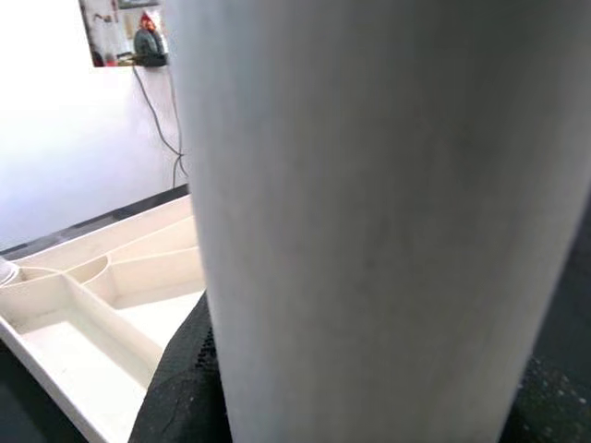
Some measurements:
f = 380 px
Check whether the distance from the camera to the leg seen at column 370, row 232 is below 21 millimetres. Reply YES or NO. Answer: NO
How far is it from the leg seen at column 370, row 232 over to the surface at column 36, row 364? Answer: 251 millimetres
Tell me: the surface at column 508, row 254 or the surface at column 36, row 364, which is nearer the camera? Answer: The surface at column 508, row 254
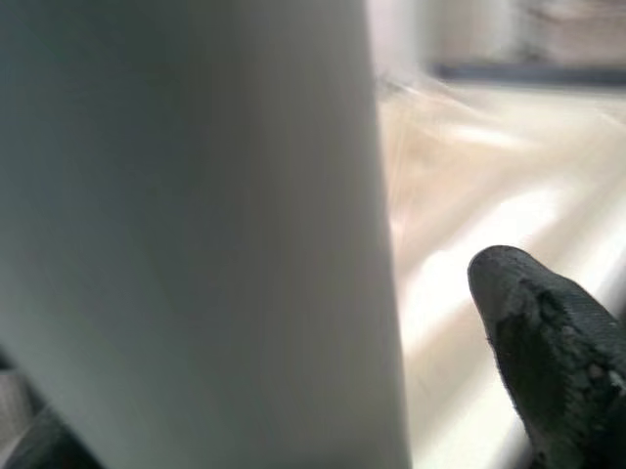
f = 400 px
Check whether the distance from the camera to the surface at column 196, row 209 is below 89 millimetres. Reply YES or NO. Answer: YES
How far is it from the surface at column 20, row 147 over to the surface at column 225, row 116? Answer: 25 millimetres
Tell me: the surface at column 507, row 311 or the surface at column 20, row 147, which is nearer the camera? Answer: The surface at column 20, row 147
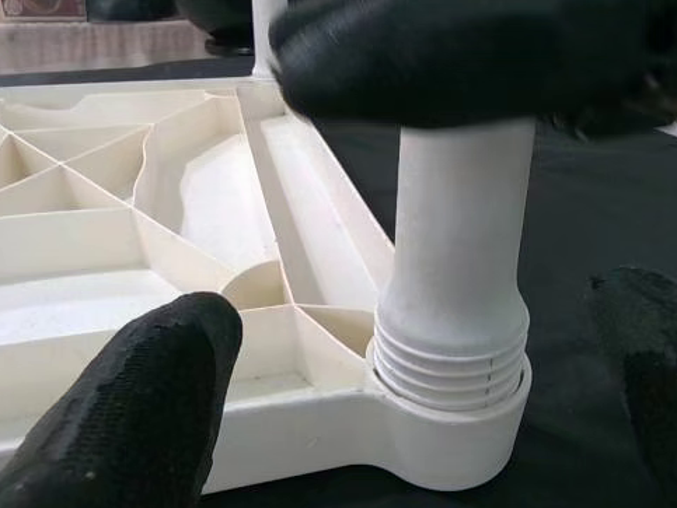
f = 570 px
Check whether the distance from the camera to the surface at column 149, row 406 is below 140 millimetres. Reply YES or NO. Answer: YES
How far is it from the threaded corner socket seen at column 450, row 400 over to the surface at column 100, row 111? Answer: 460 millimetres
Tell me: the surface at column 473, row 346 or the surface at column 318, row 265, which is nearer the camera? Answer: The surface at column 473, row 346
